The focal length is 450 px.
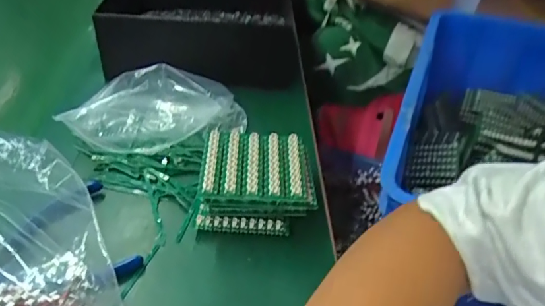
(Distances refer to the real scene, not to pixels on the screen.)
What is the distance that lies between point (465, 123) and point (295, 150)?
655 mm

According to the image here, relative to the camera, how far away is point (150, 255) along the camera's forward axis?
1.216 feet

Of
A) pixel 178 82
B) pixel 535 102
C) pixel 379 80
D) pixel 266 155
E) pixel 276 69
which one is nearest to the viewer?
pixel 266 155

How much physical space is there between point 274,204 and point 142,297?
0.125 m

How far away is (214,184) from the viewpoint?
37.1 centimetres

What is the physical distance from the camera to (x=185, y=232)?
0.388 m

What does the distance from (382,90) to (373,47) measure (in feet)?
0.542

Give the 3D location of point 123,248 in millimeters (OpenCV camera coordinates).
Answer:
(-125, 80, 380)

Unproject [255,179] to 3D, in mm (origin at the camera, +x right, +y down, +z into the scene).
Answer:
(-14, 22, 376)

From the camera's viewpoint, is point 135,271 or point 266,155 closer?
point 135,271

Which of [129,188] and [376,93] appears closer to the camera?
[129,188]

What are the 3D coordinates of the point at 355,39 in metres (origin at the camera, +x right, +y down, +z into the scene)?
(0.209, -0.285, 1.135)

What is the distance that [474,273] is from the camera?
11.37 inches

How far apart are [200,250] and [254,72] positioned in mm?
363

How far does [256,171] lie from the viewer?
1.259 feet

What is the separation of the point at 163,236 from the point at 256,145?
113 millimetres

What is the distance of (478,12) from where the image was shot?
45.08 inches

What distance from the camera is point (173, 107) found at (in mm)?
489

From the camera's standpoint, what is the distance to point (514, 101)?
2.976ft

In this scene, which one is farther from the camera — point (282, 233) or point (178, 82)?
point (178, 82)

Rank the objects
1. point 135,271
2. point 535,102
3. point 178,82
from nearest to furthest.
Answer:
point 135,271 < point 178,82 < point 535,102

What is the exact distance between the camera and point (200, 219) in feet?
1.273

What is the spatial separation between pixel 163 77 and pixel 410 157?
0.456m
